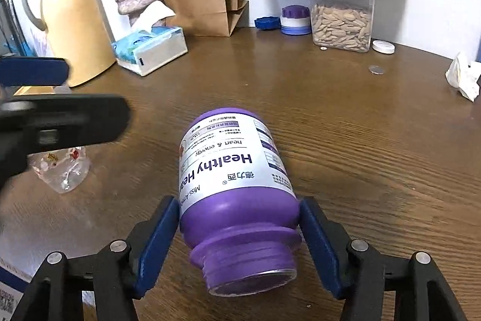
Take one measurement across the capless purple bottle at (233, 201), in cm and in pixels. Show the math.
Actual size: about 5.7 cm
Edge pixels: (179, 204), (297, 199)
Size in pixels = sqrt((297 - 179)^2 + (204 - 199)^2) = 118 px
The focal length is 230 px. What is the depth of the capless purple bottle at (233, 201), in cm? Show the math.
Depth = focal length * actual size / size in pixels = 230 * 5.7 / 118 = 11.1 cm
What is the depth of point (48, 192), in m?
0.200
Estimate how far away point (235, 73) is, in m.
0.315
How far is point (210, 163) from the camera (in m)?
0.111
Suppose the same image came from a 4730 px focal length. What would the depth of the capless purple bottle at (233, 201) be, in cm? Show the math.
Depth = focal length * actual size / size in pixels = 4730 * 5.7 / 118 = 228.5 cm
